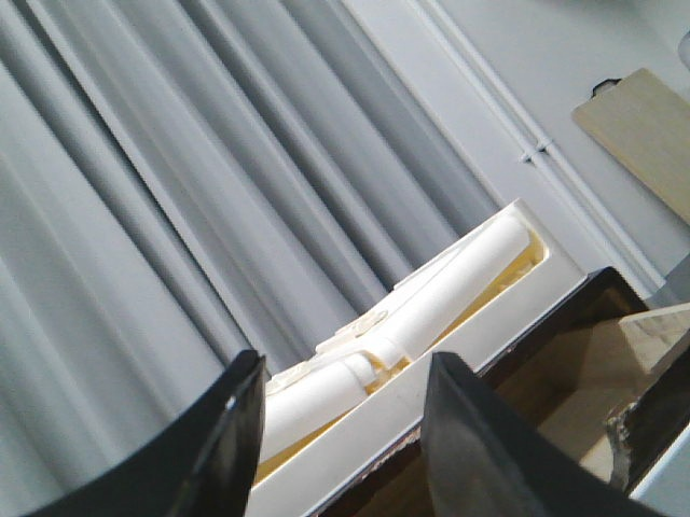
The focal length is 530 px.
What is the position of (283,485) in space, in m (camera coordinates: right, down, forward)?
(-0.032, 0.127, 0.274)

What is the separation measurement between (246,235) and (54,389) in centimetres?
34.9

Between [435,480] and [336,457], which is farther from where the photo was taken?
[336,457]

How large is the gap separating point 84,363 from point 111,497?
761 mm

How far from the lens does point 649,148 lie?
1167mm

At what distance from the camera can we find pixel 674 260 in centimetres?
110.6

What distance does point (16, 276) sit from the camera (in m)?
0.741

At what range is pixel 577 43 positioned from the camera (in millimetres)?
1225

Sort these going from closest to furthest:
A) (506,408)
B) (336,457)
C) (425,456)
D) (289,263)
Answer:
(506,408), (425,456), (336,457), (289,263)

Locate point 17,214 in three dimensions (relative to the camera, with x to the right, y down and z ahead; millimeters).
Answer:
(-492, -33, 805)

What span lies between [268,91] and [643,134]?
0.817 metres

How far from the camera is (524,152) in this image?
43.16 inches

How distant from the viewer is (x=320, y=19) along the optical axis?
43.46 inches

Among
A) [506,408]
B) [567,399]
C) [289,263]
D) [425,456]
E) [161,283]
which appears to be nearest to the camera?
[506,408]

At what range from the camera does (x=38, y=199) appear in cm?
82.6

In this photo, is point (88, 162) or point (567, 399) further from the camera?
point (88, 162)

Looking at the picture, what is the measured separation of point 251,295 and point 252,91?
396 millimetres

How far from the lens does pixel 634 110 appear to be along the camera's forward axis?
1.190 m

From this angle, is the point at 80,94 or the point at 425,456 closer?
the point at 425,456

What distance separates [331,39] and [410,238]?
17.57 inches

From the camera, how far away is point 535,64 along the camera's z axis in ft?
3.872

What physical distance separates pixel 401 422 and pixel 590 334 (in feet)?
0.566

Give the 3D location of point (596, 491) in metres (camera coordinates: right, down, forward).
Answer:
(0.031, 0.032, 0.067)
